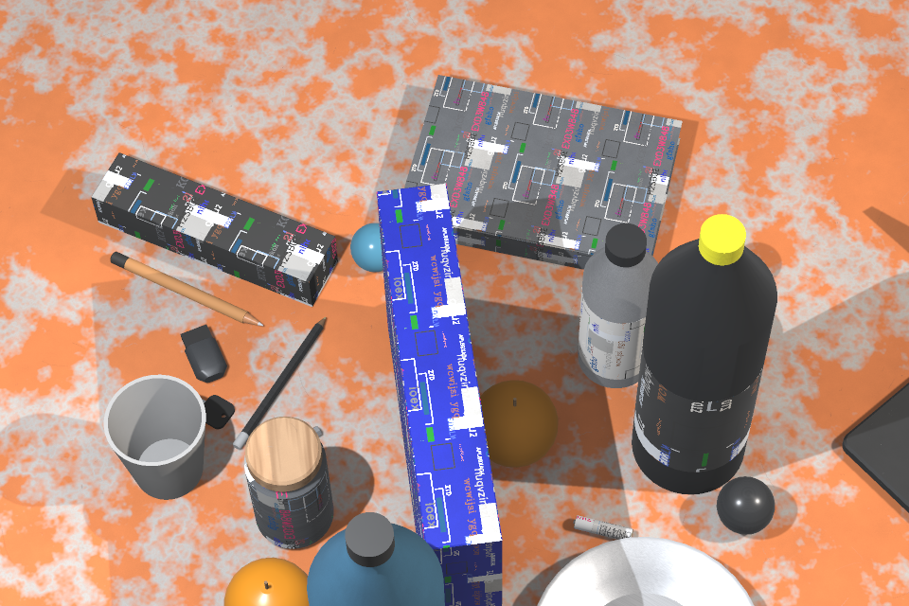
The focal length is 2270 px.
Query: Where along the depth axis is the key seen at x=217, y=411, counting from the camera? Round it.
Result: 1.8 m or so.
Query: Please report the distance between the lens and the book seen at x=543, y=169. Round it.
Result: Depth: 1.9 m.
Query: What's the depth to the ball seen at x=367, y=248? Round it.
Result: Roughly 1.8 m.
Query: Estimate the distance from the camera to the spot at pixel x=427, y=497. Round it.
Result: That's 1.5 m.
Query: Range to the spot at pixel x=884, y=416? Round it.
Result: Looks like 1.8 m.
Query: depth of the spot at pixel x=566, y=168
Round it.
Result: The camera is 1.9 m from the spot at pixel x=566, y=168.
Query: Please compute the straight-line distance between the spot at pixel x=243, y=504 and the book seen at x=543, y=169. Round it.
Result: My estimate is 0.4 m.
